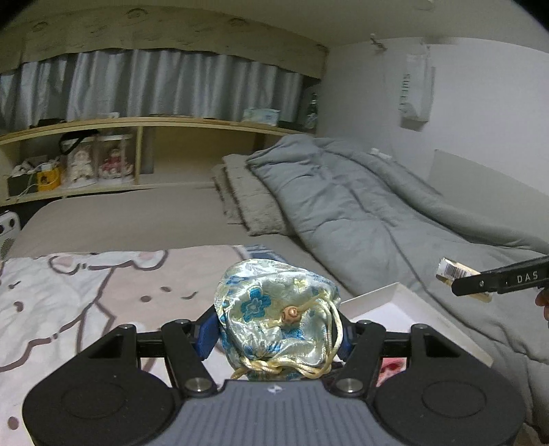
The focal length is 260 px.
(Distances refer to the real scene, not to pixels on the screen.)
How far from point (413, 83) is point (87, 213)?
1308mm

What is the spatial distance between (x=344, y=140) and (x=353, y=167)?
222mm

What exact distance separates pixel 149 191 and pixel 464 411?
1.070m

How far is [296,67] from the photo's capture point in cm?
122.9

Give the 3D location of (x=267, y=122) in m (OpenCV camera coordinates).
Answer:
(-0.036, -0.621, 1.138)

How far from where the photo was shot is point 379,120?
1061mm

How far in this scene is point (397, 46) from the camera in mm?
842

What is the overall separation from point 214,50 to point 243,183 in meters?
0.824

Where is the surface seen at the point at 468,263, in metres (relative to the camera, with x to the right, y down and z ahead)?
(0.419, 0.028, 0.441)

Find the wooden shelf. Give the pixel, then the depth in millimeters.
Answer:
[144, 124], 812 millimeters

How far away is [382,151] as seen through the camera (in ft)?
3.565

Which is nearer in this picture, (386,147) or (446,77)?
(446,77)

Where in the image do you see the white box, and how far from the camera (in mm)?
(395,292), 491 mm

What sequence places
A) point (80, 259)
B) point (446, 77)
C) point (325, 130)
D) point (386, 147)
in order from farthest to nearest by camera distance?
point (325, 130) → point (386, 147) → point (446, 77) → point (80, 259)

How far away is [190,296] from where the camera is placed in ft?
1.478

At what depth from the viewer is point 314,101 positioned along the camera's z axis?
1.278 m

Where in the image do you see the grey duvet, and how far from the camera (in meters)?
(360, 206), 0.726 meters

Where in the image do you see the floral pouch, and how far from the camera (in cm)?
[278,316], 12.7 cm

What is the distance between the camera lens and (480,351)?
31.8 cm

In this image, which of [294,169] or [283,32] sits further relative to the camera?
[283,32]

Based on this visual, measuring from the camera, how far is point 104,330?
1.050ft
